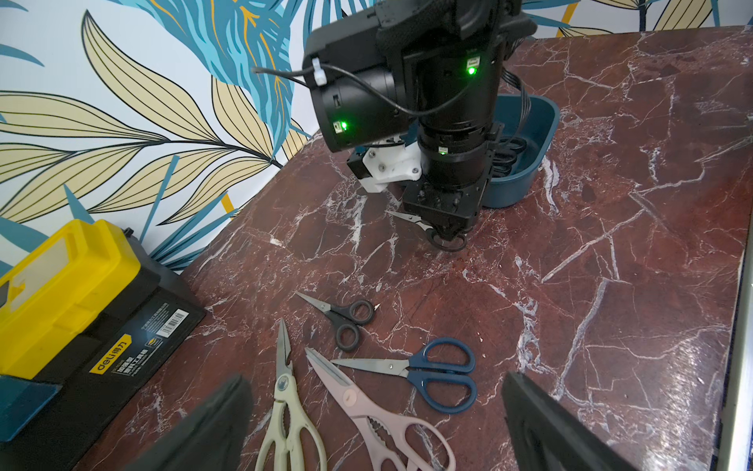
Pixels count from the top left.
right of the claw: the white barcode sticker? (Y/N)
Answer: N.
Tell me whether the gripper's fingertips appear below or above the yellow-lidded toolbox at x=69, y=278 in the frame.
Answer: The gripper's fingertips appear below the yellow-lidded toolbox at x=69, y=278 in the frame.
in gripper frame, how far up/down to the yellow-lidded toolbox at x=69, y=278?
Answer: For the arm to point straight at the yellow-lidded toolbox at x=69, y=278, its up/down shift in the gripper frame is 0.094 m down.
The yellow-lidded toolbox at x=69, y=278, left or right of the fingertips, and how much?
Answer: 0.357 m to the left, roughly.
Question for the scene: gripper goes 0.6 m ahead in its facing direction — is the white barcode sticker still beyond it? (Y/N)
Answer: N.
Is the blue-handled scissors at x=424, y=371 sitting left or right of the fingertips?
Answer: I'm going with right.
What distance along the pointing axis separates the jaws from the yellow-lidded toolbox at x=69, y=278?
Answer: I'd say 0.189 m.
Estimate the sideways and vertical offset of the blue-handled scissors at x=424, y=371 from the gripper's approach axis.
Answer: Move the gripper 0.052 m to the right and 0.161 m down.
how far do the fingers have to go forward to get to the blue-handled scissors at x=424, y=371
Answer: 0.125 m along the approach axis.
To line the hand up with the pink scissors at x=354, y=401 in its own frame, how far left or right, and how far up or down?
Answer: The sideways and vertical offset from the gripper's axis to the pink scissors at x=354, y=401 is 0.024 m to the left and 0.195 m down.
